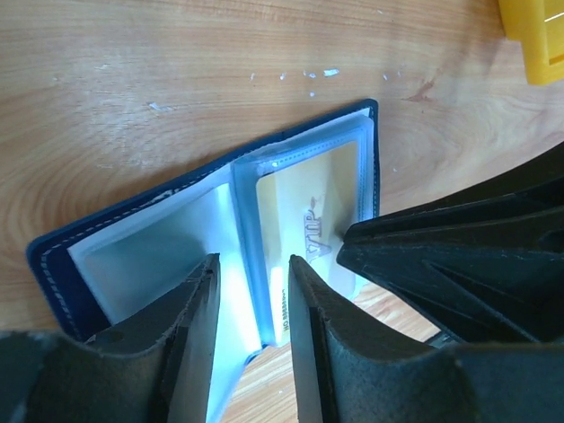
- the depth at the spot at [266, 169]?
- About 147 millimeters from the camera.
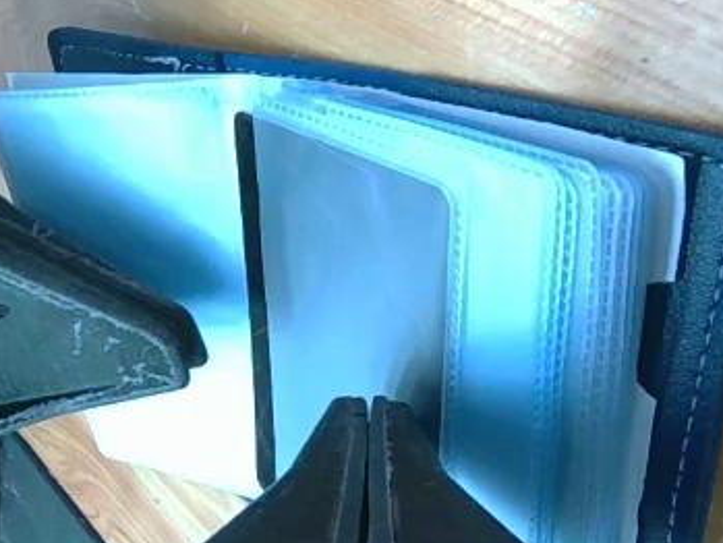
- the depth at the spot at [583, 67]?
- About 117 millimeters from the camera.
